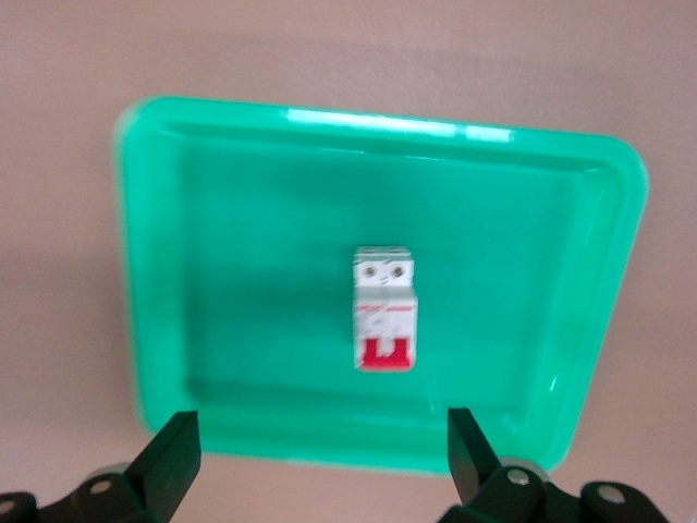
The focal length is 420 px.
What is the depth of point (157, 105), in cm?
25.6
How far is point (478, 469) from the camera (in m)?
0.11
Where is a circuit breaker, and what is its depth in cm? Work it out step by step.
Pixel: (383, 269)
Edges: (385, 247), (385, 371)
Size in the image = 371 - 247 = 124 px
True size ≈ 8.2 cm
Depth = focal length * true size / size in the image = 420 * 8.2 / 124 = 27.8 cm
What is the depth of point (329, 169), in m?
0.29
